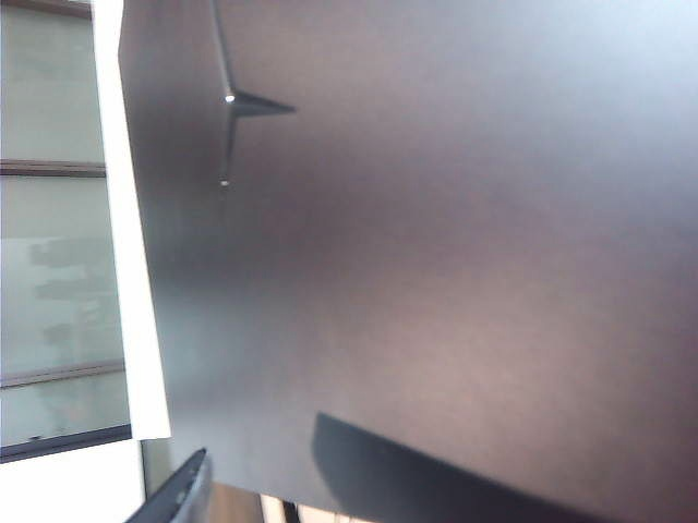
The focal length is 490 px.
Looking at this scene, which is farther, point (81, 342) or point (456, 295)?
point (81, 342)

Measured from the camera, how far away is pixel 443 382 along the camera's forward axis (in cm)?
6.7

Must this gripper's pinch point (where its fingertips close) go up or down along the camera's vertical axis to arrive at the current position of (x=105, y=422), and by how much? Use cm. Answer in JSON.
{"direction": "down", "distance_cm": 47.4}

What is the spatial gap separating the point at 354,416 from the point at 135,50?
9.20 inches

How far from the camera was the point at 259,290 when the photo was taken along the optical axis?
12.6 centimetres

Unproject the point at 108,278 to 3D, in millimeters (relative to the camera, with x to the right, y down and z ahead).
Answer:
(-834, 62, 1684)

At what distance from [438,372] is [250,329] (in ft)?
0.25

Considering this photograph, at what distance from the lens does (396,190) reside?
0.243ft

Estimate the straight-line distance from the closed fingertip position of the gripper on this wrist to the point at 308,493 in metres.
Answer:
0.02

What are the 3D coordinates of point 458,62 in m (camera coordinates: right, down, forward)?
(0.013, -0.024, 0.061)

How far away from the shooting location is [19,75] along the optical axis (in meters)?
1.73

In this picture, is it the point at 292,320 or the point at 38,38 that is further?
the point at 38,38

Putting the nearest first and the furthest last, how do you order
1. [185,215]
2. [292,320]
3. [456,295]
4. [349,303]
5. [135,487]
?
1. [456,295]
2. [349,303]
3. [292,320]
4. [185,215]
5. [135,487]

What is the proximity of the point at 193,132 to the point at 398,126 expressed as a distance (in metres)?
0.12

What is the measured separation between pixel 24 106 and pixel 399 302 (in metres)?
2.07

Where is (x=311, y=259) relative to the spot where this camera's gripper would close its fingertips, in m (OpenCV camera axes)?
(0.000, -0.037, 0.004)

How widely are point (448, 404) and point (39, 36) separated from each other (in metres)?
2.22

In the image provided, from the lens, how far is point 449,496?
2.64 inches

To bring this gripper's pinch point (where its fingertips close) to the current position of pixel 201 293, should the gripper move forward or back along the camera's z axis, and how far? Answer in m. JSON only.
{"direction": "forward", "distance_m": 0.078}

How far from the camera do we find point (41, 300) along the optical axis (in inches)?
62.95

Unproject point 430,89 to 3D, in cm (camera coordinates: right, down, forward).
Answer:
(1.0, -2.3, 6.6)

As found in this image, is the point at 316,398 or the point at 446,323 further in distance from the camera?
the point at 316,398

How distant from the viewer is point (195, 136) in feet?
0.54

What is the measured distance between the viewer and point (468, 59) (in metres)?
0.06

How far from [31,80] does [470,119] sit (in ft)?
6.97

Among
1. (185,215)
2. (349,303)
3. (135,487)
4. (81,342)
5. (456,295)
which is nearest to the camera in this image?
(456,295)

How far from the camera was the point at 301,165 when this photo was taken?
3.96 inches
